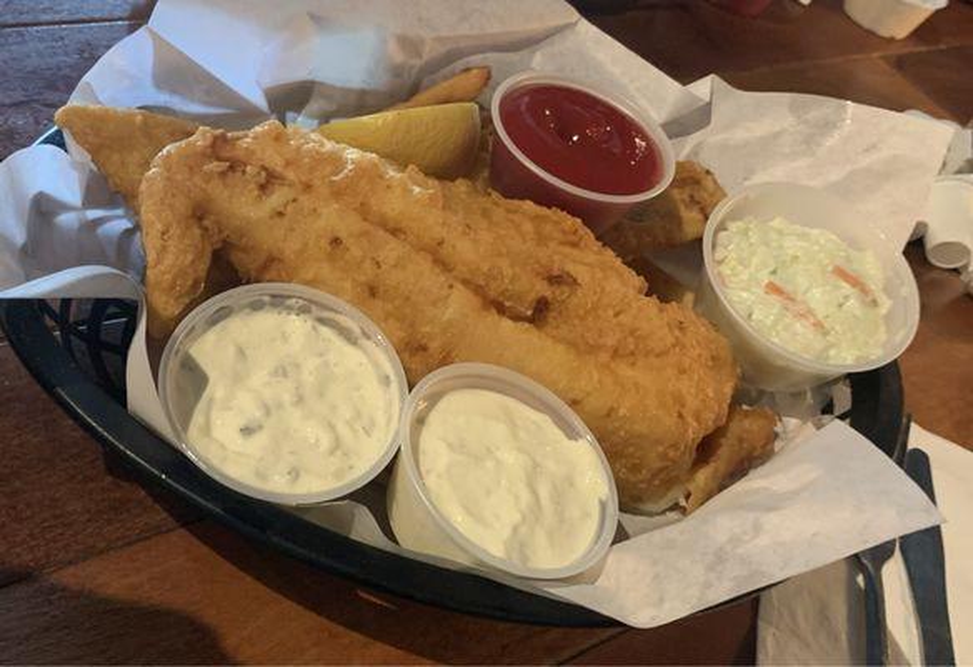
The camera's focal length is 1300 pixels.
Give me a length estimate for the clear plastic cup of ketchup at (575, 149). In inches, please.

Around 2.4 in, longest side.

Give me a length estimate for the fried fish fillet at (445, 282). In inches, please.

Around 7.0 in, longest side.

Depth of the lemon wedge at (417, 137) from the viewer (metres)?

Roughly 0.398 m.

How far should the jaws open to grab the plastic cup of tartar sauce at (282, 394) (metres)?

It measures about 0.065 m.

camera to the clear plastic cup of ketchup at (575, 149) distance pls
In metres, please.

It's roughly 0.422 m from the lens.

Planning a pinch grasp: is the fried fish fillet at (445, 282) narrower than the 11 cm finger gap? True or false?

true

